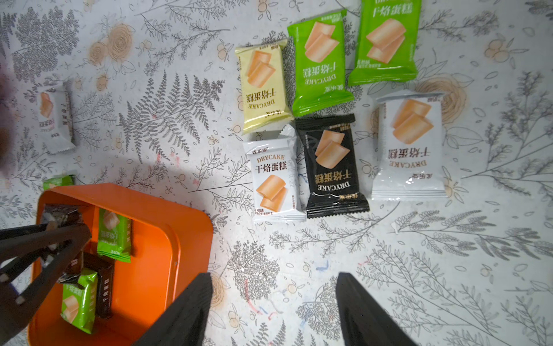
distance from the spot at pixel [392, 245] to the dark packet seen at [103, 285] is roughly 0.339 m
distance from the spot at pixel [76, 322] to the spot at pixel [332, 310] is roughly 0.304 m
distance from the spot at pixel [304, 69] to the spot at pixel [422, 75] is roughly 0.101 m
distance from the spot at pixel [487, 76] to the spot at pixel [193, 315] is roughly 0.252 m
